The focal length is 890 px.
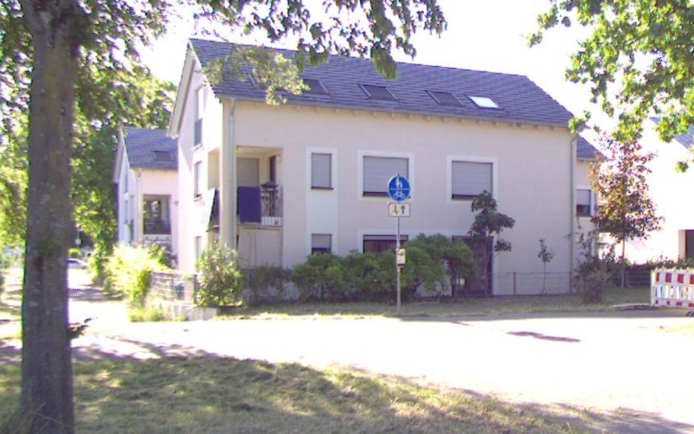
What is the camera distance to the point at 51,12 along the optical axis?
5876 millimetres

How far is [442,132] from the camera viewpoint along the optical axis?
3456 cm

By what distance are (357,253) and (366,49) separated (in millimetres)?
22432

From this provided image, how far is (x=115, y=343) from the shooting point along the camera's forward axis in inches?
565

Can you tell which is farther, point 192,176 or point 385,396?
point 192,176

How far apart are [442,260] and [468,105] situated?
286 inches

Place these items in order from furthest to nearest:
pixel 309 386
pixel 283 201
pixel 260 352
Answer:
pixel 283 201 > pixel 260 352 > pixel 309 386

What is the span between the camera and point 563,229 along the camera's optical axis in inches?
1426

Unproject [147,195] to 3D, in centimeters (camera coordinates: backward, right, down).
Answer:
(-5966, -1253, -132)

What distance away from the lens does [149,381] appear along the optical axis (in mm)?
9844

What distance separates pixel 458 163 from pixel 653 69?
671 inches

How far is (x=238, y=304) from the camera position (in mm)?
29437

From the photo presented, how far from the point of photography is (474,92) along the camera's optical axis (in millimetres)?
36942

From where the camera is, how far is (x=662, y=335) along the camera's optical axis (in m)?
14.9

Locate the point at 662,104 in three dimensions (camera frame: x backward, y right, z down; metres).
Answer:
(-22.14, 8.16, -2.85)

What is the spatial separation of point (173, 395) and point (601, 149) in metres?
34.3

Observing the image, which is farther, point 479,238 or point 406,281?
point 479,238

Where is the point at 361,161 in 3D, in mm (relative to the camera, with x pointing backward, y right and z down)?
(-33405, 613, -1992)

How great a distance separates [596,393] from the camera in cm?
919

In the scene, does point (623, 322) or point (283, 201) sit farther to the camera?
point (283, 201)

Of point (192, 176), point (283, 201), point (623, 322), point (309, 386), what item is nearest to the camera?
point (309, 386)

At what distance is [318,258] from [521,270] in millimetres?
9582

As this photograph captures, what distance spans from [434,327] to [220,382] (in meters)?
8.03
